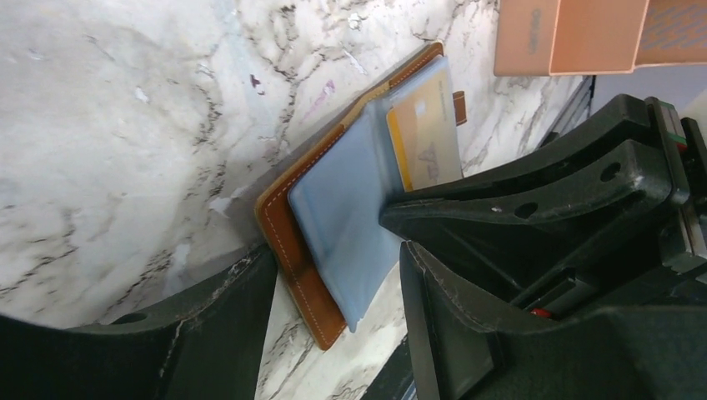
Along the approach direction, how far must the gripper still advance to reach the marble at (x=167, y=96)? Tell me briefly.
1.4 centimetres or so.

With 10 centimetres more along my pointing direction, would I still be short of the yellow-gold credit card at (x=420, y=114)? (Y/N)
N

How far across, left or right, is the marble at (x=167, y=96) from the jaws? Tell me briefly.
Should be 5.0 centimetres to the left.

